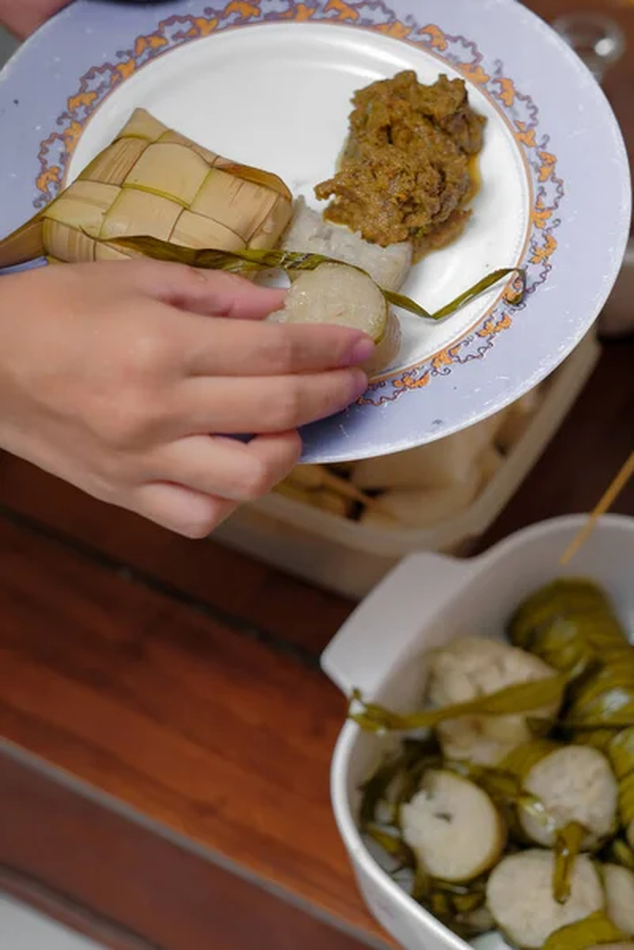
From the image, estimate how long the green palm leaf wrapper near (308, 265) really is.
Around 15.3cm.

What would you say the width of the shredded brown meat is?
Around 5.2cm.

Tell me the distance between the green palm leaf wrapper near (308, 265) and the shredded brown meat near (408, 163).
Around 6.7cm.

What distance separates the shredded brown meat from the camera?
Around 59.0cm.

